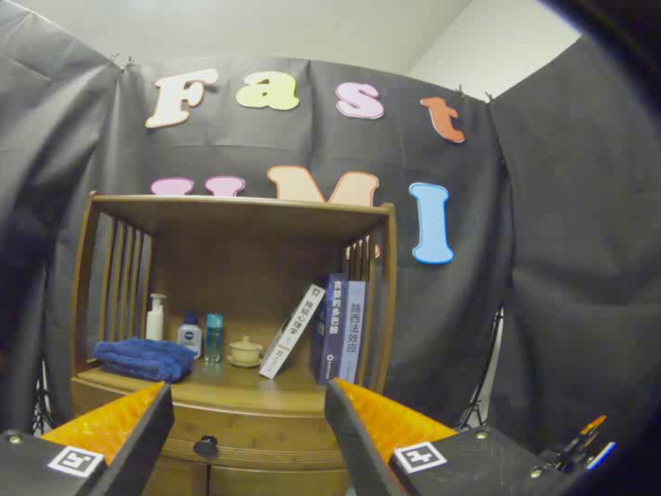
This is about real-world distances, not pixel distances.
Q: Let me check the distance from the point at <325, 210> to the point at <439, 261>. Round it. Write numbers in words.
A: fifty-six centimetres
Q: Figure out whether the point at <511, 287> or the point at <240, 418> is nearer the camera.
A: the point at <240, 418>
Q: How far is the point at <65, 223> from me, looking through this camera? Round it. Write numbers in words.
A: sixty-nine centimetres
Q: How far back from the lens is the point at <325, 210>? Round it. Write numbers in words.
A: fifty-two centimetres
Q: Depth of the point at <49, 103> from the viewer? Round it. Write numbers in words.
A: fifty-six centimetres
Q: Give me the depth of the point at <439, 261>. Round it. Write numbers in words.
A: ninety-four centimetres
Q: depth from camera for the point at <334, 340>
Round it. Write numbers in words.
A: fifty-eight centimetres
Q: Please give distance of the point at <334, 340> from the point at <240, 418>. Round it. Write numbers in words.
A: twenty-six centimetres
